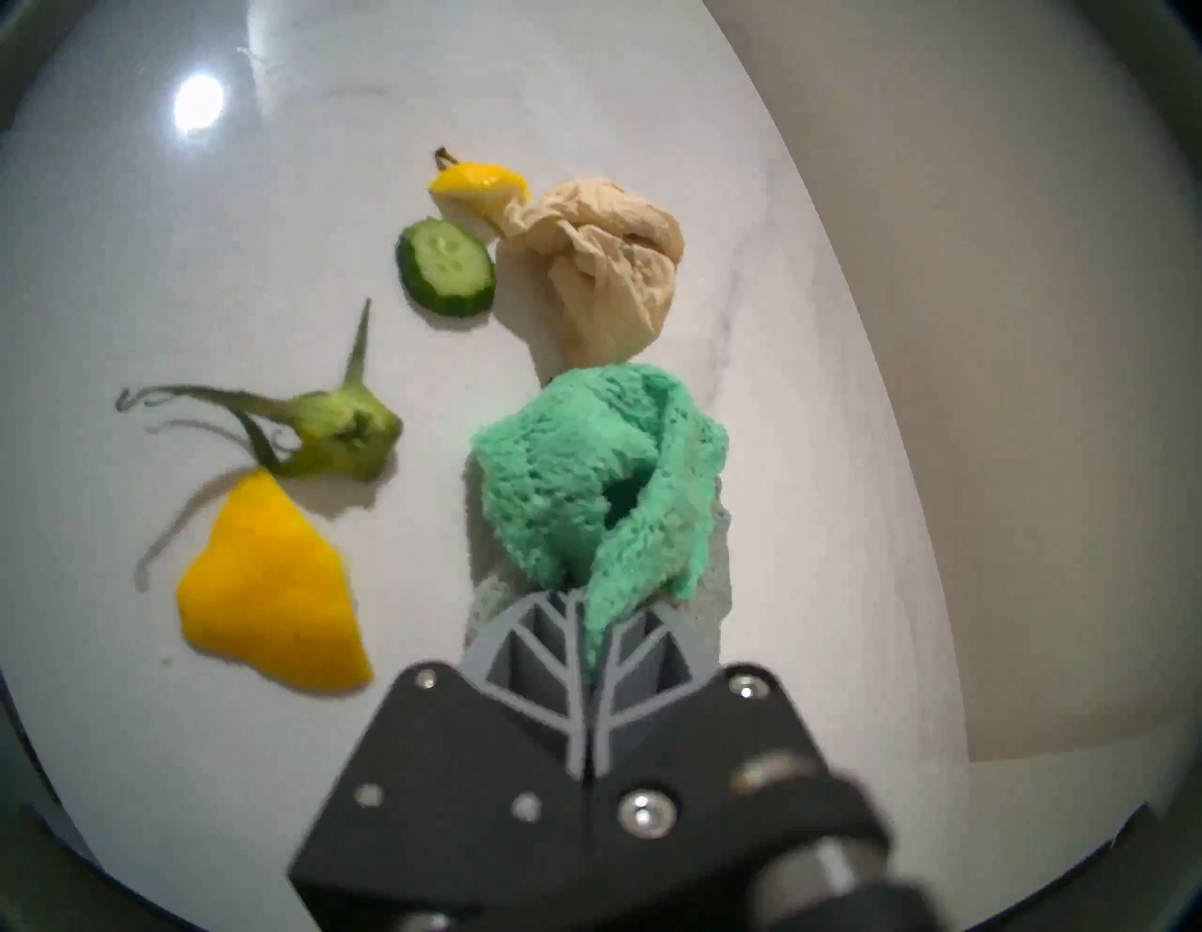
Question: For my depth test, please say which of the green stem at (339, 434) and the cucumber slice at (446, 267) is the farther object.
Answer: the cucumber slice

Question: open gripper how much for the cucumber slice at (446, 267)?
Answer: approximately 26 mm

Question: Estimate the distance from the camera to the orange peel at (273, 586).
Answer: approximately 69 mm

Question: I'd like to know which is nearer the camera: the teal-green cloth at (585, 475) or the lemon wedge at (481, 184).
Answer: the teal-green cloth

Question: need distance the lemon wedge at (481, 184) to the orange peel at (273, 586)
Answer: approximately 117 mm

